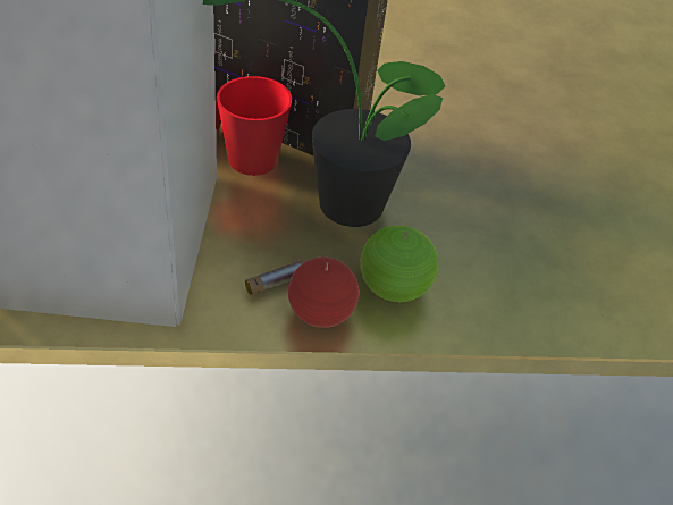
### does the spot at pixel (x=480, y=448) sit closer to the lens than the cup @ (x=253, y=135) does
no

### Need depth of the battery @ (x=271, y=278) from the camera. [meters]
0.814

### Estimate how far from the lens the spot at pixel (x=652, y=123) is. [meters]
1.110

